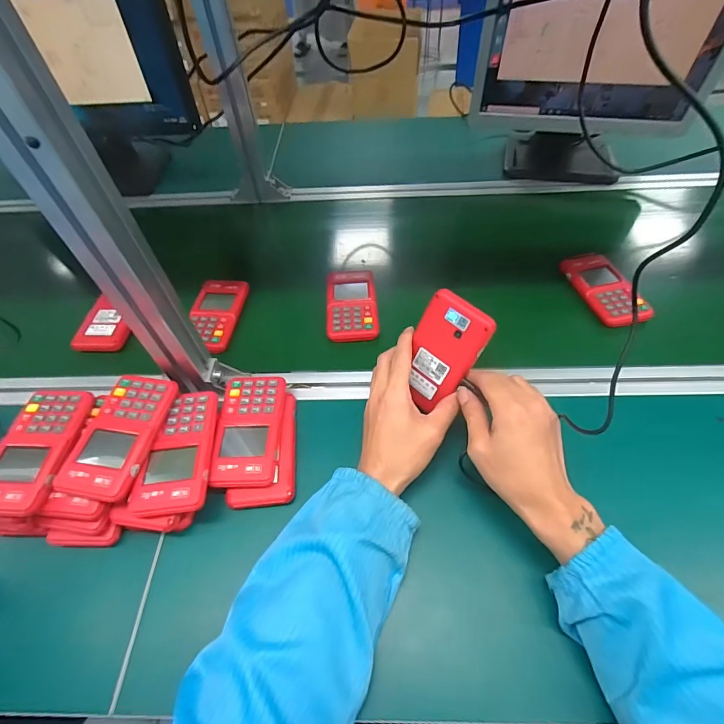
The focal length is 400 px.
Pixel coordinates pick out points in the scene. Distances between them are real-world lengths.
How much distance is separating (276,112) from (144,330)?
4.894 ft

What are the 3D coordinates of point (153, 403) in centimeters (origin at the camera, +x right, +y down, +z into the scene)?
(-21.9, 4.4, 42.2)

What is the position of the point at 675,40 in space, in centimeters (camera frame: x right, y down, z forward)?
(46.3, -47.5, 59.4)

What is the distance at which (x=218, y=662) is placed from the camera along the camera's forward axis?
295 millimetres

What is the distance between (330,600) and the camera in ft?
1.036

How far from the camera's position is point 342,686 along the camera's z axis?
296 millimetres

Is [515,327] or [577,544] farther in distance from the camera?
[515,327]

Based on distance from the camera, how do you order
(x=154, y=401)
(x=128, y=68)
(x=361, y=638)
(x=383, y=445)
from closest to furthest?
1. (x=361, y=638)
2. (x=383, y=445)
3. (x=154, y=401)
4. (x=128, y=68)

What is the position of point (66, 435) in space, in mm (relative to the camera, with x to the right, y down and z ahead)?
(-299, 75, 407)

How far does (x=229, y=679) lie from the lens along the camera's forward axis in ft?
0.911

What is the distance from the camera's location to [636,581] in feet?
0.971

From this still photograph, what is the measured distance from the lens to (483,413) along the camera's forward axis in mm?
387

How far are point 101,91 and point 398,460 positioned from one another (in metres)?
0.769

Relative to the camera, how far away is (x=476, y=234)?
82.4 centimetres

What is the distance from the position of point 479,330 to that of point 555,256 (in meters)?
0.448

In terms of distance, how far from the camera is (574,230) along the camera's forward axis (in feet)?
2.296

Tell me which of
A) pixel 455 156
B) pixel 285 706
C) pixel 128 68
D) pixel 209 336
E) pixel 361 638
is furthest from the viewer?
pixel 455 156

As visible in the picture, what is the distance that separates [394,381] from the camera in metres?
0.401

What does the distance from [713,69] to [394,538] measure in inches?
31.24

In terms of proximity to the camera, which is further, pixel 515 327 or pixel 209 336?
pixel 515 327

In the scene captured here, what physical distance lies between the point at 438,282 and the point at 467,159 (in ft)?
0.827

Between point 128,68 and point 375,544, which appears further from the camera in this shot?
point 128,68

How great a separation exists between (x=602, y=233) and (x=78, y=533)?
826mm
